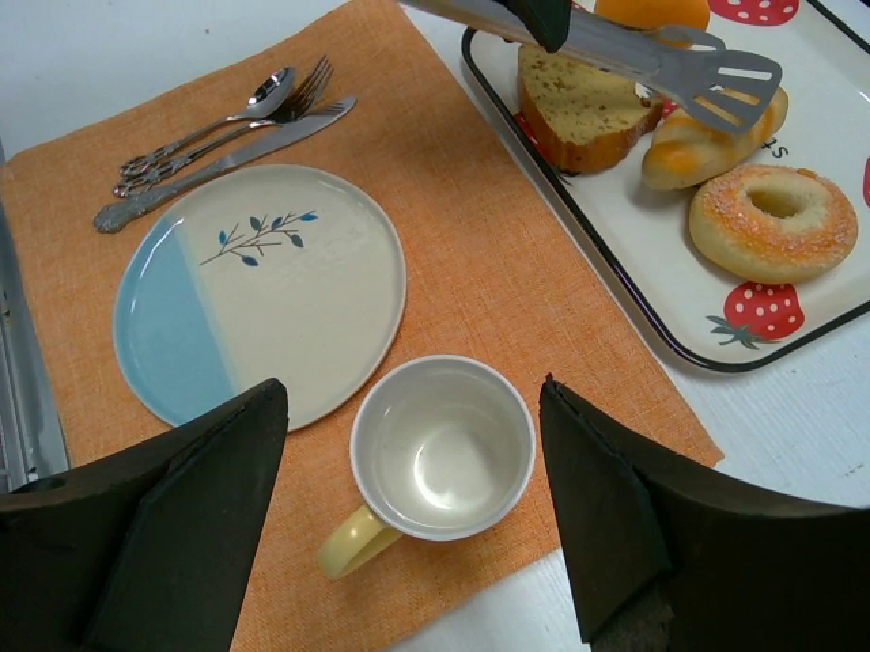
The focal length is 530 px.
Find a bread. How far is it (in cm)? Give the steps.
Location: (585, 112)
Edges: (519, 97), (637, 140)
Apparent size = √((637 − 519)² + (140 − 97)²) = 126 px
True size ≈ 9.4 cm
Depth = focal length × true size ÷ apparent size = 530 × 9.4 ÷ 126 = 39.5 cm
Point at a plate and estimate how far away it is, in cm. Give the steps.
Location: (269, 275)
Edges: (119, 292), (404, 301)
Apparent size = √((404 − 119)² + (301 − 292)²) = 285 px
True size ≈ 20.8 cm
Depth = focal length × true size ÷ apparent size = 530 × 20.8 ÷ 285 = 38.7 cm
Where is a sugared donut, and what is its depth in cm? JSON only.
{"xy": [771, 223], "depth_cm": 32.8}
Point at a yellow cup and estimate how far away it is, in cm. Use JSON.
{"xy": [442, 435], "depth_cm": 32.0}
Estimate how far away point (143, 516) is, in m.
0.074
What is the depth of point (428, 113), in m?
0.421
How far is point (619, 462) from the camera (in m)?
0.090
